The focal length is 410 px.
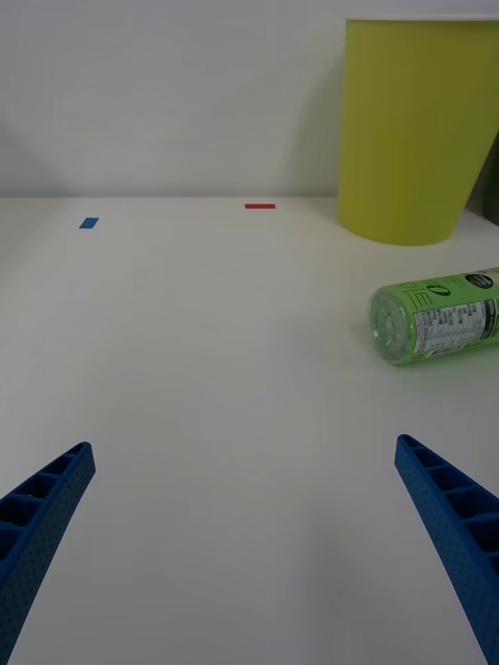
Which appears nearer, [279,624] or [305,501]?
[279,624]

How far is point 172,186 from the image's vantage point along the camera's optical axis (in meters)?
0.64

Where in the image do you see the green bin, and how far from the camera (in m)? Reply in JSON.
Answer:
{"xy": [416, 125], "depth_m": 0.420}

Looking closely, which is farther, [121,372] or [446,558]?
[121,372]

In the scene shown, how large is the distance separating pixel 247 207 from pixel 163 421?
1.366 ft

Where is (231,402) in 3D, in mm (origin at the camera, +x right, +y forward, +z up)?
(-12, 298, -50)

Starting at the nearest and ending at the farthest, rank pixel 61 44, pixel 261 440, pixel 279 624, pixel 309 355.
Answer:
pixel 279 624 → pixel 261 440 → pixel 309 355 → pixel 61 44

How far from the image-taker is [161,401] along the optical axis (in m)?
0.30

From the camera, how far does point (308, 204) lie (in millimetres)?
623

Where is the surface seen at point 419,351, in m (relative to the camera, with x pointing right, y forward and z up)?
(0.131, 0.311, -0.013)

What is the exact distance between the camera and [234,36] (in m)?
0.53

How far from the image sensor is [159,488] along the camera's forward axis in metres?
0.24

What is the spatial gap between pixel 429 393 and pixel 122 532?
233 mm

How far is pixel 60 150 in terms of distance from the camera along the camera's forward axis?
23.85 inches

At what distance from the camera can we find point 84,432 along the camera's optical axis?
10.82 inches

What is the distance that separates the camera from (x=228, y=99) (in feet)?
1.86

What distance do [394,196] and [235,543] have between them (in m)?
0.42

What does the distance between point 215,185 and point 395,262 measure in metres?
0.32
